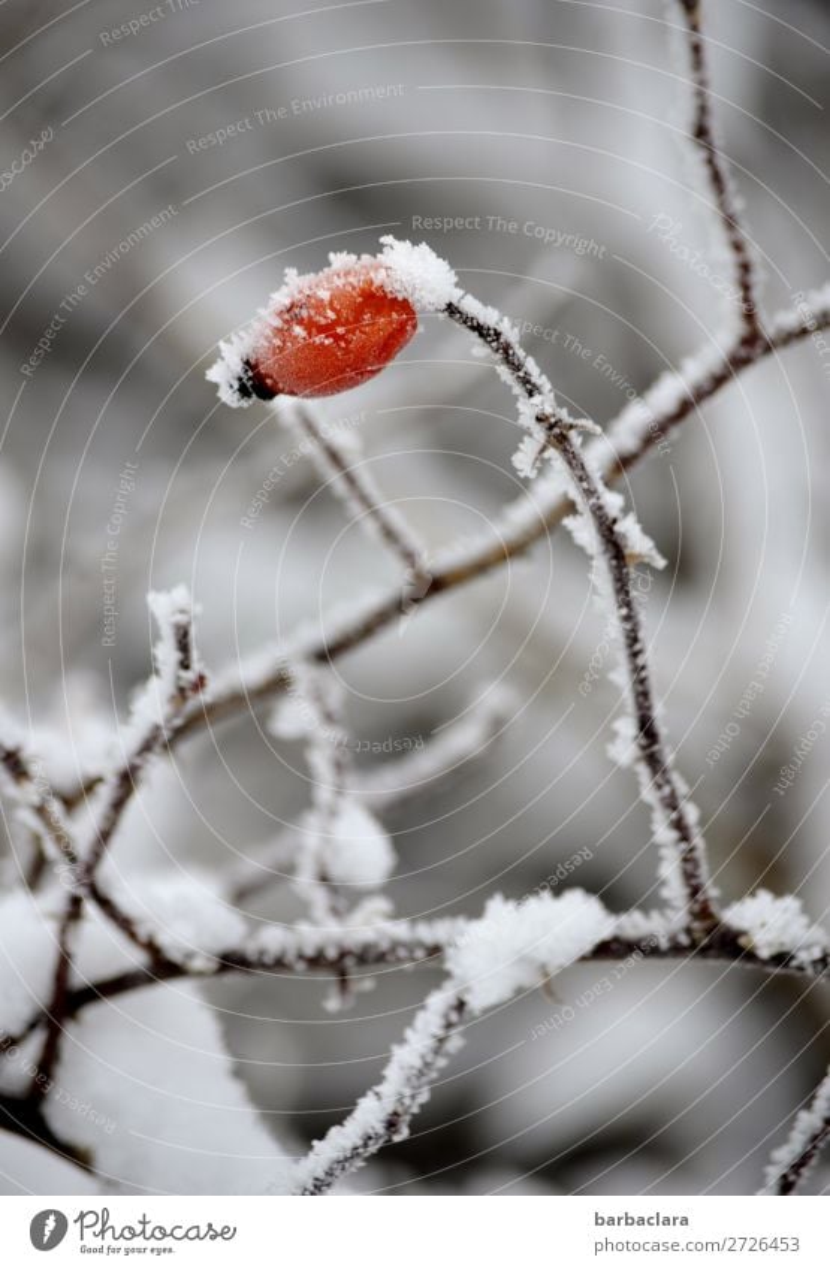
* **the frost on rose hip depth value:** 10 centimetres
* **longest side of the frost on rose hip:** 2 centimetres
